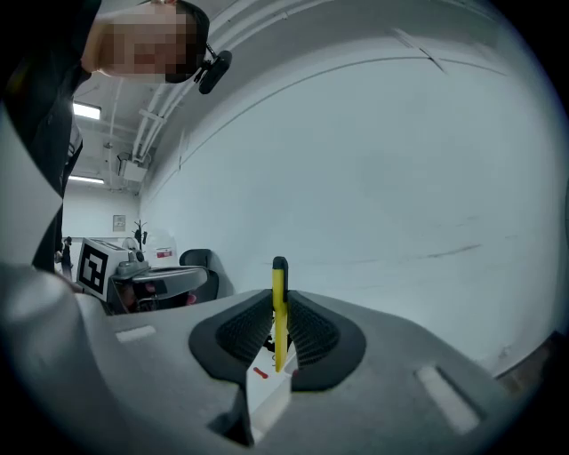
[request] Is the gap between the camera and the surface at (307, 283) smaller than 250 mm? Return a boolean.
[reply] false
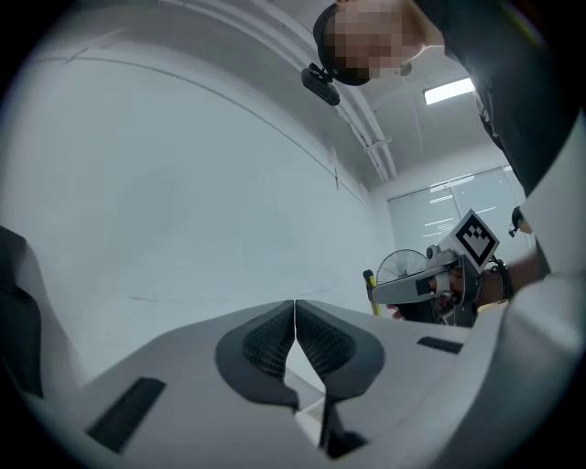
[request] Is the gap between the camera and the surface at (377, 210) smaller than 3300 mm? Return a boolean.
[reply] true
